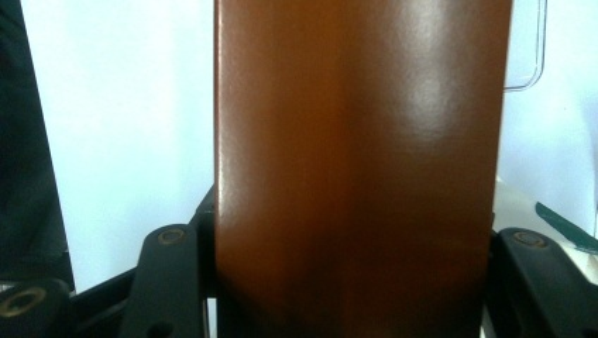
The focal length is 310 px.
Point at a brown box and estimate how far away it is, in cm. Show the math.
Location: (356, 169)
Edges: (216, 169), (495, 169)
Size in pixels = 495 − 216 = 279 px
True size ≈ 6.1 cm
Depth = focal length × true size ÷ size in pixels = 310 × 6.1 ÷ 279 = 6.8 cm
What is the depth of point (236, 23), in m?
0.06
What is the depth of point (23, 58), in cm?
28.6
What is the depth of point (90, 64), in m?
0.23
